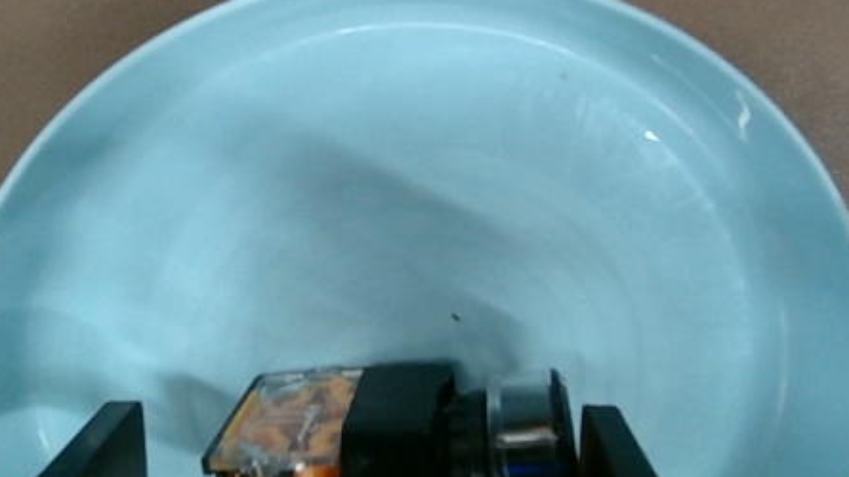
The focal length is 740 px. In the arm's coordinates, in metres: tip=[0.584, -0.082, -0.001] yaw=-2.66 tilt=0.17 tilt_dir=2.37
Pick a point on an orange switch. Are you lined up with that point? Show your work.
Orange switch: at (392, 476)
Where the gripper would land: (362, 446)
Offset right in the image ≈ 0.006 m
Offset up in the image ≈ 0.016 m (measured parallel to the ground, though from here the point appears below the landing spot)
Image right, in the arm's axes = (cos(yaw), sin(yaw)) = (cos(-2.66), sin(-2.66)) = (-0.886, -0.463)
Image up, in the arm's axes = (-sin(yaw), cos(yaw)) = (0.463, -0.886)
Move = offset right × image right + offset up × image up = 0.006 × (-0.886, -0.463) + 0.016 × (0.463, -0.886) = (0.002, -0.017) m
New position = tip + move = (0.584, -0.082) + (0.002, -0.017) = (0.586, -0.099) m
Distance to move = √(0.002² + (-0.017)²) = 0.017 m
Lined up (within 0.02 m)? 0.017 < 0.02, so yes
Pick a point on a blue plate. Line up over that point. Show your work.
Blue plate: at (405, 159)
Where the gripper would land: (362, 446)
Offset right in the image ≈ 0.011 m
Offset up in the image ≈ 0.066 m
Image right, in the arm's axes = (cos(yaw), sin(yaw)) = (cos(-2.66), sin(-2.66)) = (-0.886, -0.463)
Image up, in the arm's axes = (-sin(yaw), cos(yaw)) = (0.463, -0.886)
Move = offset right × image right + offset up × image up = 0.011 × (-0.886, -0.463) + 0.066 × (0.463, -0.886) = (0.021, -0.064) m
New position = tip + move = (0.584, -0.082) + (0.021, -0.064) = (0.605, -0.146) m
Distance to move = √(0.021² + (-0.064)²) = 0.067 m
Lined up already (within 0.02 m)? 0.067 ≥ 0.02, so no
